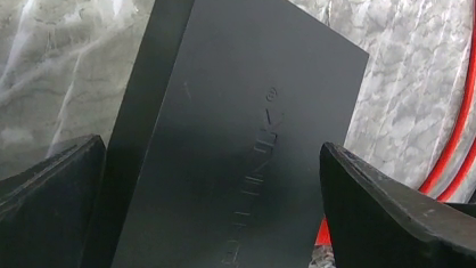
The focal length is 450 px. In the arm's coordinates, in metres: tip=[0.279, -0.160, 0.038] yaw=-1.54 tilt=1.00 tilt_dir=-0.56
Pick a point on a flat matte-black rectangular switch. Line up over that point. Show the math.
Flat matte-black rectangular switch: at (239, 118)
Going straight down, the gripper lands at: (208, 150)
Offset right in the picture ≈ 0.013 m
Offset up in the picture ≈ 0.011 m
Picture right, in the arm's axes = (cos(yaw), sin(yaw)) = (cos(-1.54), sin(-1.54)) = (0.031, -1.000)
Picture up, in the arm's axes = (-sin(yaw), cos(yaw)) = (1.000, 0.031)
Move = offset right * picture right + offset up * picture up = 0.013 * (0.031, -1.000) + 0.011 * (1.000, 0.031) = (0.011, -0.013) m
New position = tip + move = (0.279, -0.160) + (0.011, -0.013) = (0.290, -0.173) m
Distance to move = sqrt(0.011^2 + (-0.013)^2) = 0.017 m
Lined up already (within 0.02 m)? 0.017 < 0.02, so yes
